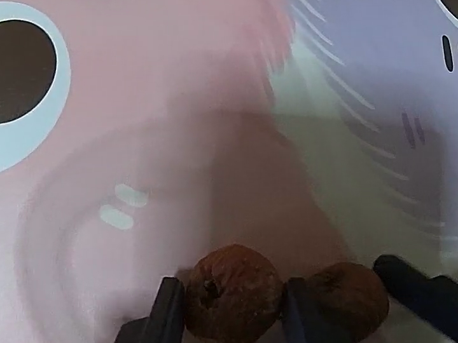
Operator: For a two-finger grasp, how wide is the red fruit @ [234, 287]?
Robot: Best guess: 0.029 metres.
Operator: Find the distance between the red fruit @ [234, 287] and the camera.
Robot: Roughly 0.110 metres from the viewpoint.
